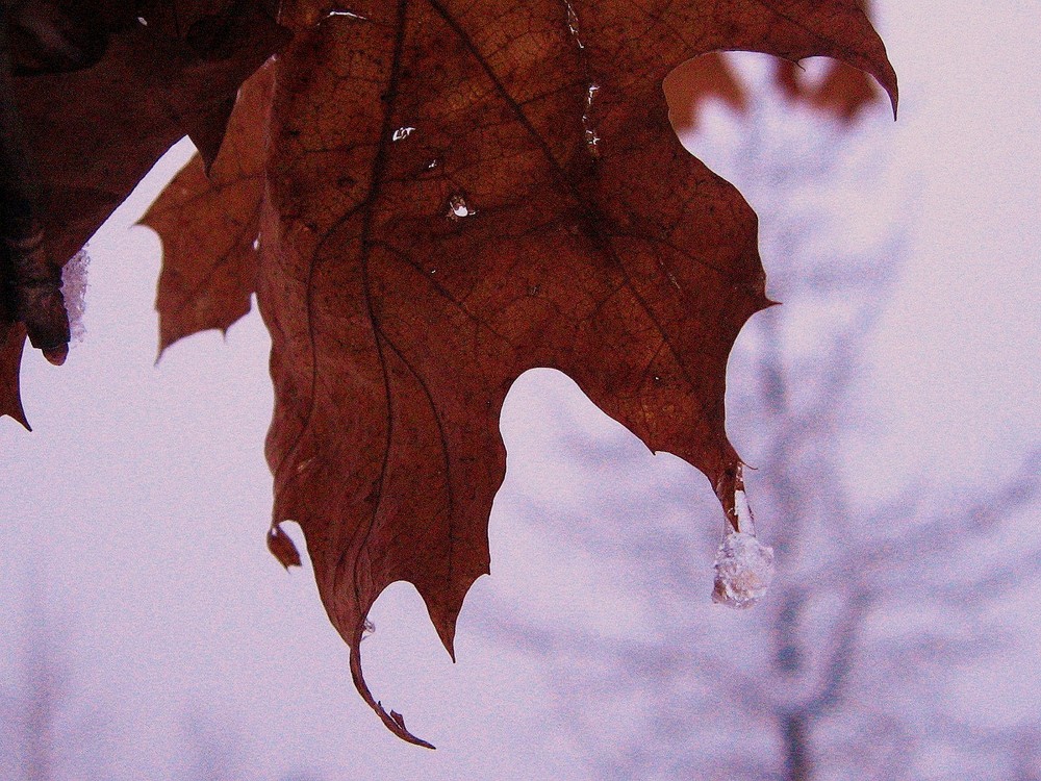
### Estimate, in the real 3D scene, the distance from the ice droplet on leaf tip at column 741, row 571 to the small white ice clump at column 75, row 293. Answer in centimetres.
About 11.0 cm.

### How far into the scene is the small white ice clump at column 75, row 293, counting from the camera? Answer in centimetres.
The depth is 18.2 cm.

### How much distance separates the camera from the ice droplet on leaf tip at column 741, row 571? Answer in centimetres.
About 19.3 cm from the camera.

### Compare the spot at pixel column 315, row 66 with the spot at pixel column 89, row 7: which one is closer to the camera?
The spot at pixel column 89, row 7, it seems.

